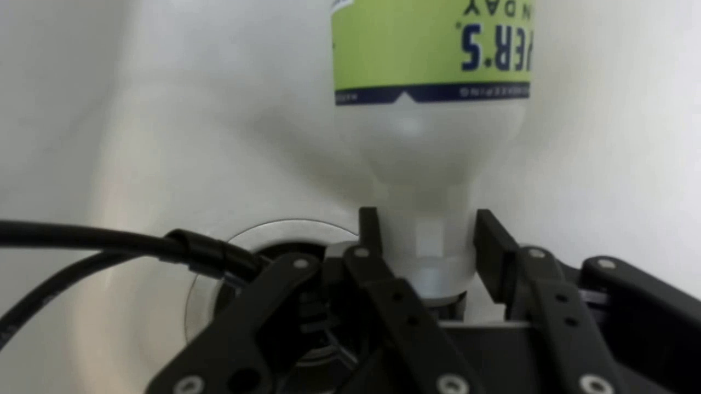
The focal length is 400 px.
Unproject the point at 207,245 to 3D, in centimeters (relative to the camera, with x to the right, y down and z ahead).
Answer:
(-4.8, 1.6, 13.1)

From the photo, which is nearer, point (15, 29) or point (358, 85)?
point (358, 85)

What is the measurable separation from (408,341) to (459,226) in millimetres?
73

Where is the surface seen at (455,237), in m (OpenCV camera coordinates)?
(0.037, 0.014, 0.146)

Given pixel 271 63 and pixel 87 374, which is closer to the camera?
pixel 271 63

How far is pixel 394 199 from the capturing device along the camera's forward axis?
0.143 meters

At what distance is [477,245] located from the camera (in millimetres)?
163

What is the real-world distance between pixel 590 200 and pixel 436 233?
100mm

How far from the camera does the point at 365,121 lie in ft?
0.413

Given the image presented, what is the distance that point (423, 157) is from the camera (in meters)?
0.126

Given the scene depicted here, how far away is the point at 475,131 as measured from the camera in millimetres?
122

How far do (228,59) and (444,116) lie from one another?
4.19 inches

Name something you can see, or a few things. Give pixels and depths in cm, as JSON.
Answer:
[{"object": "drain", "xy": [274, 232], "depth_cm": 19.7}]

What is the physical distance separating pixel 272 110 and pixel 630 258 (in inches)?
7.43

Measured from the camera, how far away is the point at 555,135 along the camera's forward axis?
18.8 cm

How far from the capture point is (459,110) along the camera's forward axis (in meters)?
0.118

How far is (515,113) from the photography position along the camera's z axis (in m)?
0.127

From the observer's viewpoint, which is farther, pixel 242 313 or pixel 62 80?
pixel 62 80
